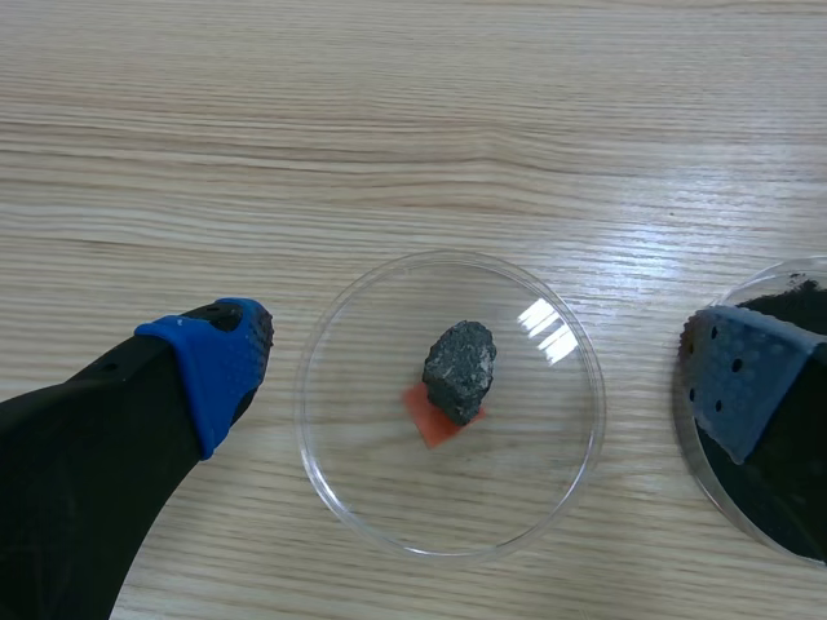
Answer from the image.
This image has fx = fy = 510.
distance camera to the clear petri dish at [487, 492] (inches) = 6.2
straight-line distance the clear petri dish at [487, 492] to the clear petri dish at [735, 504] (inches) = 2.8
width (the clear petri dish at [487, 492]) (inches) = 3.9
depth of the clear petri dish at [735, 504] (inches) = 5.8
